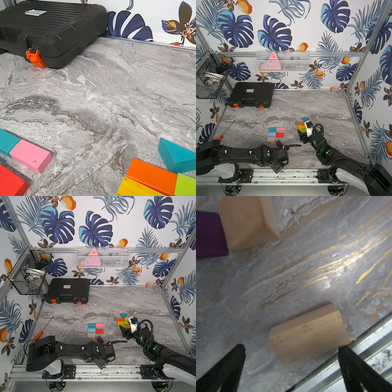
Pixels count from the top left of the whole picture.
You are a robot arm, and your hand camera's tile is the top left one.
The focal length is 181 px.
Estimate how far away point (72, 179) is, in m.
0.26
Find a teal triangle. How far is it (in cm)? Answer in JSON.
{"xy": [179, 157], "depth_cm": 23.5}
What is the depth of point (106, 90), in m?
0.40
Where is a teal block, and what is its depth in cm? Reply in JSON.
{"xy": [0, 139], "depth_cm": 30.0}
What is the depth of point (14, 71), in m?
0.48
